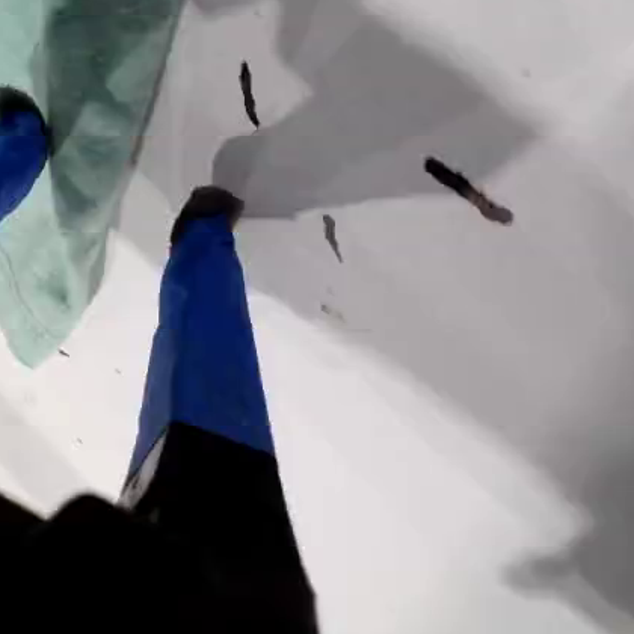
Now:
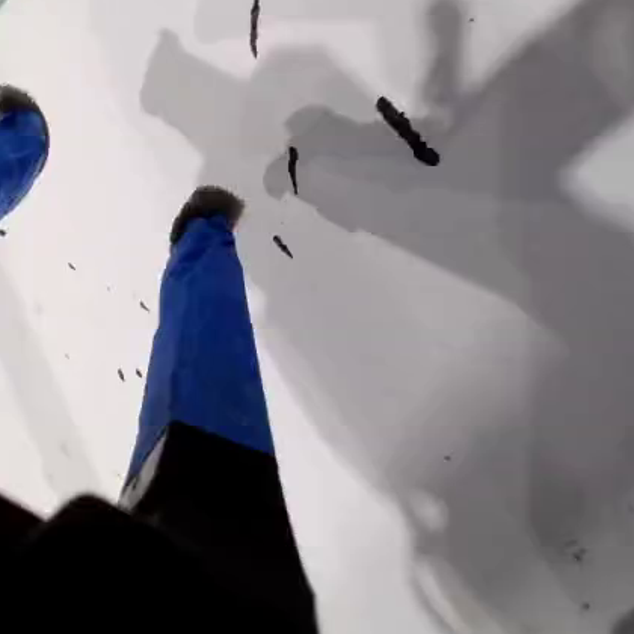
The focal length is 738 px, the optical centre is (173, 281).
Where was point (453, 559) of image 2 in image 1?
[589, 573]
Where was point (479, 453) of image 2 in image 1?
[604, 479]
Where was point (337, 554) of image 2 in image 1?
[461, 587]
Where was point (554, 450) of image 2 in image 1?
out of view
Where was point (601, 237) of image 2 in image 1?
out of view
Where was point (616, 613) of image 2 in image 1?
out of view
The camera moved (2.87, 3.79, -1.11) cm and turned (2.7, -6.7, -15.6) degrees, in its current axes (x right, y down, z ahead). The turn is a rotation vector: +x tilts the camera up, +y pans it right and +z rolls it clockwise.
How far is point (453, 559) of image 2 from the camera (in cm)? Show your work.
Match in image 1: (589, 573)
Lens distortion: small
Corrected for the turn = (589, 573) rotated by (-2.7, 6.7, 15.6) degrees = (611, 761)
Parallax in y = 761 - 559 = 202 px
Pixels from centre = 761 - 281 = 480 px
Depth = (focal length * move down - pixels from centre * move ahead) / parallax = (738 * 3.79 - 480 * (-1.11)) / 202 = (2797.02 - (-532.8)) / 202 = 3329.82 / 202 = 16.5 cm
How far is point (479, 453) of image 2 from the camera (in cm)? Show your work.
Match in image 1: (604, 479)
Lens distortion: small
Corrected for the turn = (604, 479) rotated by (-2.7, 6.7, 15.6) degrees = (654, 665)
Parallax in y = 665 - 453 = 212 px
Pixels from centre = 665 - 281 = 384 px
Depth = (focal length * move down - pixels from centre * move ahead) / parallax = (738 * 3.79 - 384 * (-1.11)) / 212 = (2797.02 - (-426.24)) / 212 = 3223.26 / 212 = 15.2 cm
